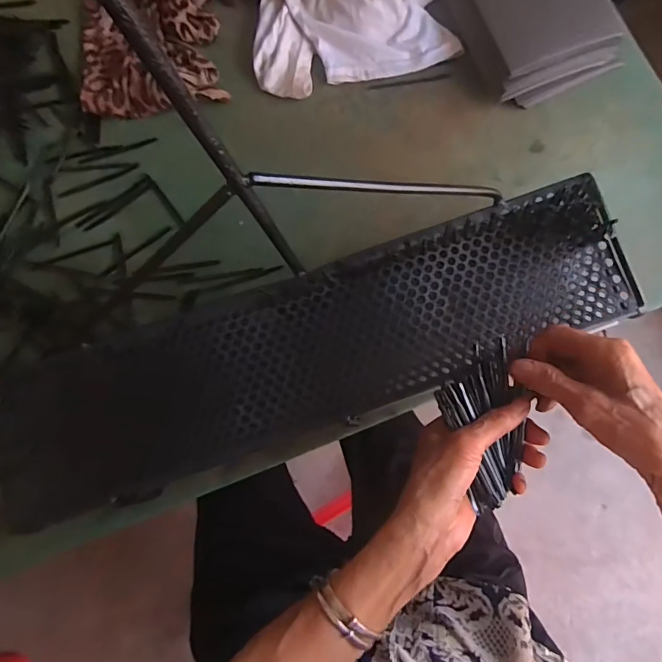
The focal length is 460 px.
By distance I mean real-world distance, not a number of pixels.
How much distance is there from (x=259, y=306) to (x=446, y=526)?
0.262m

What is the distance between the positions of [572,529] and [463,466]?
87.6 centimetres

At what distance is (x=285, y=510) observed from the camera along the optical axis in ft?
1.927

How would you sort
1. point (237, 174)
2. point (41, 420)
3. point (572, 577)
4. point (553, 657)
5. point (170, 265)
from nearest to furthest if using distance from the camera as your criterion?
point (237, 174), point (553, 657), point (41, 420), point (170, 265), point (572, 577)

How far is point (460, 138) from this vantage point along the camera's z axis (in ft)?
1.810

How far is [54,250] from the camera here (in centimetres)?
58.0

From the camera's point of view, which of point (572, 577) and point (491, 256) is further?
point (572, 577)

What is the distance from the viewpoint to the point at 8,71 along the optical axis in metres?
0.634

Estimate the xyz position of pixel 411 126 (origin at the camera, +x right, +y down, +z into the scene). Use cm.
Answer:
(10.3, -25.2, 56.3)

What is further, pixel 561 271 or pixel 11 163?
pixel 11 163

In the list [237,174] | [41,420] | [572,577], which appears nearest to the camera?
[237,174]

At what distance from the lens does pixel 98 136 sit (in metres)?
0.601

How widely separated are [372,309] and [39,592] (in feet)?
3.811

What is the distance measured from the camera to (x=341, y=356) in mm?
438

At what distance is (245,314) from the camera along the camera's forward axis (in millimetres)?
453

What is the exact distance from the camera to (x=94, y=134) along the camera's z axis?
0.600 meters

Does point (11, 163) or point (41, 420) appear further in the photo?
point (11, 163)

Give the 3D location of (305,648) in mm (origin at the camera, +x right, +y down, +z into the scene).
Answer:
(-15, 212, 303)

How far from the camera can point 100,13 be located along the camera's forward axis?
61.8 cm

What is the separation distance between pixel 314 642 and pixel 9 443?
382mm

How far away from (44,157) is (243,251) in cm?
26.8

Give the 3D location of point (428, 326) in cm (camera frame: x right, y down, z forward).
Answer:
(9.4, -0.3, 42.1)

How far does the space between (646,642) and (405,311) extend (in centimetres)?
103.5
